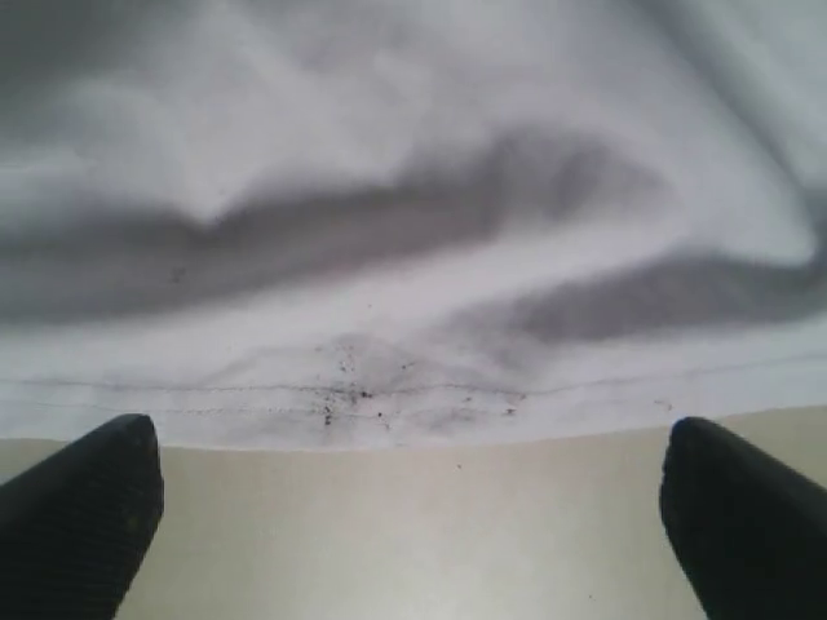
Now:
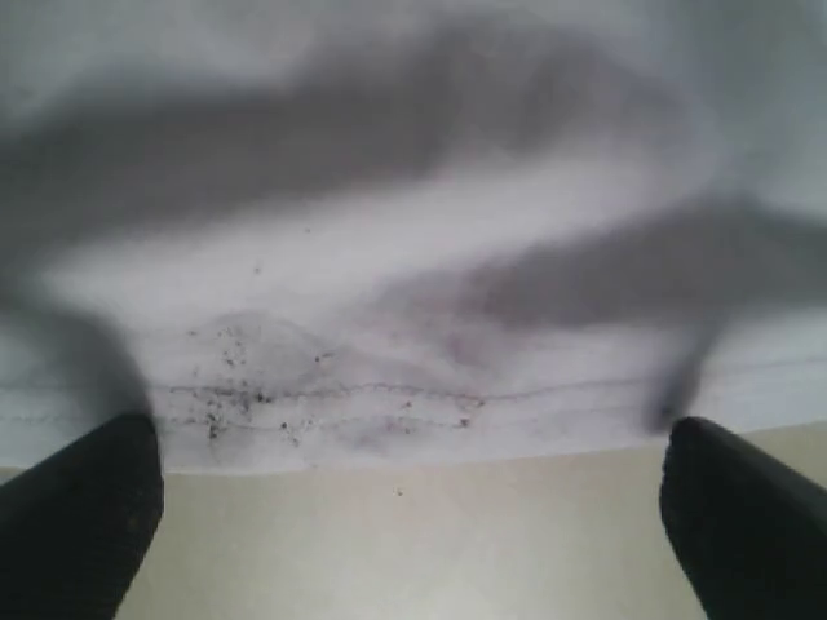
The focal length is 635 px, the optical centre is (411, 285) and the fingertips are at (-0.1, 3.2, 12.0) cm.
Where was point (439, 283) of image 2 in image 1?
[494, 310]
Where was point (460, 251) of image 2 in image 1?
[510, 288]
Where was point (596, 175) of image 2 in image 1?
[607, 231]
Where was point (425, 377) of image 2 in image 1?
[482, 379]
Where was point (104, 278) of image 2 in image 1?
[264, 312]
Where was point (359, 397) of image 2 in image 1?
[433, 393]
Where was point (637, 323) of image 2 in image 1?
[639, 338]
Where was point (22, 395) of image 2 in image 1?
[197, 395]
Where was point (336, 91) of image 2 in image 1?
[425, 183]
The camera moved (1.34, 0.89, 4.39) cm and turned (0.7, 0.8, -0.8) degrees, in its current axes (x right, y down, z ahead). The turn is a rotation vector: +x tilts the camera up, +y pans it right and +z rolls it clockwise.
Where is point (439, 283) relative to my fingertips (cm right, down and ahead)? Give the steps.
In image 1: (494, 310)
Lens distortion: small
Corrected for the turn = (494, 310) rotated by (-0.7, -0.8, 0.8) degrees = (485, 319)
Shift in x = 485 - 439 = 46 px
Pixels from centre = 485 - 411 = 74 px
Depth = (focal length * move right - pixels from centre * move ahead) / shift = (635 * 1.34 - 74 * 4.39) / 46 = (850.9 - 324.86) / 46 = 526.04 / 46 = 11.4 cm
Right of the camera = (x - centre x) * depth / focal length = (439 - 411) * 11.4 / 635 = 0.5 cm
Down from the camera = (y - centre y) * depth / focal length = (283 - 285) * 11.4 / 635 = 0.0 cm
From the fingertips = (right, down, depth) - fingertips = (0.5, 0.0, 11.4) - (-0.1, 3.2, 12.0) = (0.6, -3.2, -0.6) cm
Between the fingers? no
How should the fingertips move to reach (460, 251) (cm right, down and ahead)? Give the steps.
In image 1: (510, 288)
Lens distortion: small
Corrected for the turn = (510, 288) rotated by (-0.7, -0.8, 0.8) degrees = (501, 297)
Shift in y = 297 - 251 = 46 px
Pixels from centre = 297 - 285 = 12 px
Depth = (focal length * move down - pixels from centre * move ahead) / shift = (635 * 0.89 - 12 * 4.39) / 46 = (565.15 - 52.68) / 46 = 512.47 / 46 = 11.1 cm
Right of the camera = (x - centre x) * depth / focal length = (460 - 411) * 11.1 / 635 = 0.9 cm
Down from the camera = (y - centre y) * depth / focal length = (251 - 285) * 11.1 / 635 = -0.6 cm
From the fingertips = (right, down, depth) - fingertips = (0.9, -0.6, 11.1) - (-0.1, 3.2, 12.0) = (1.0, -3.8, -0.9) cm
Between the fingers? no
